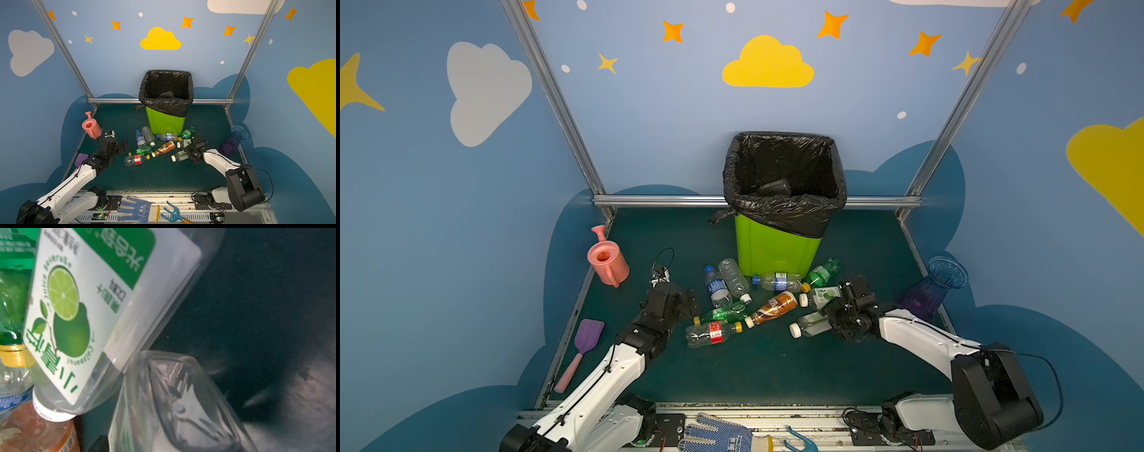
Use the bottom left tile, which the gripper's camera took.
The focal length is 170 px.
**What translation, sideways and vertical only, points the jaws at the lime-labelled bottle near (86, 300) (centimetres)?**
3.0 centimeters to the left, 7.2 centimeters up.

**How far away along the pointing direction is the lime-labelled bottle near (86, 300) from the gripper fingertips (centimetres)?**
Approximately 1.3 centimeters.

